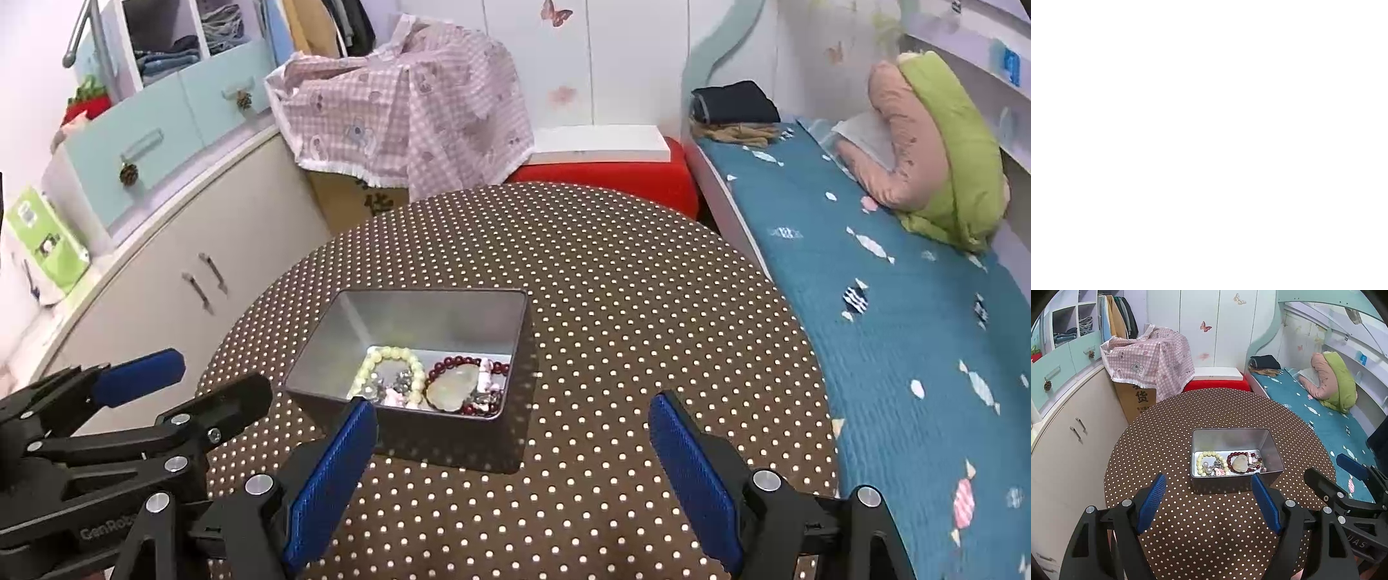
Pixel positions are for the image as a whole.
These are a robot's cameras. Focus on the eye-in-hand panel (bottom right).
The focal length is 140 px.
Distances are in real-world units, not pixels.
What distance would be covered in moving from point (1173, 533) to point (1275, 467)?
20.7cm

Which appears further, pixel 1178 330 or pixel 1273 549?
pixel 1178 330

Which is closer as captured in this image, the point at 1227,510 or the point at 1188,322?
the point at 1227,510

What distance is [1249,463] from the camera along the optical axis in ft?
0.877

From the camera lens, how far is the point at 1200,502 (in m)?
0.223

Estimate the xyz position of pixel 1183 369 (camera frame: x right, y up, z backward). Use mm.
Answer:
(-243, 626, -1227)

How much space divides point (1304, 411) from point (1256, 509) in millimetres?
1052

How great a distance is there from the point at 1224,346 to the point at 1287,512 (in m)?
1.703

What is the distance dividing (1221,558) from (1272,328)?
188.3 cm

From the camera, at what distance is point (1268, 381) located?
124.7cm

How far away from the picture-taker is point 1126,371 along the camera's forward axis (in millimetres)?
786

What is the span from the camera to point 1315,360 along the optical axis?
3.425 ft

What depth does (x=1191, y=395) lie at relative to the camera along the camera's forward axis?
0.461 metres

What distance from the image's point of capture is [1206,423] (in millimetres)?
364

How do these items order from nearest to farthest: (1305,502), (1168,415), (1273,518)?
(1273,518) → (1305,502) → (1168,415)

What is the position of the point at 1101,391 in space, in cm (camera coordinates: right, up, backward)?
(-74.8, 30.9, -72.6)

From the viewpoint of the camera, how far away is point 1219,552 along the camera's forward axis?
162 millimetres
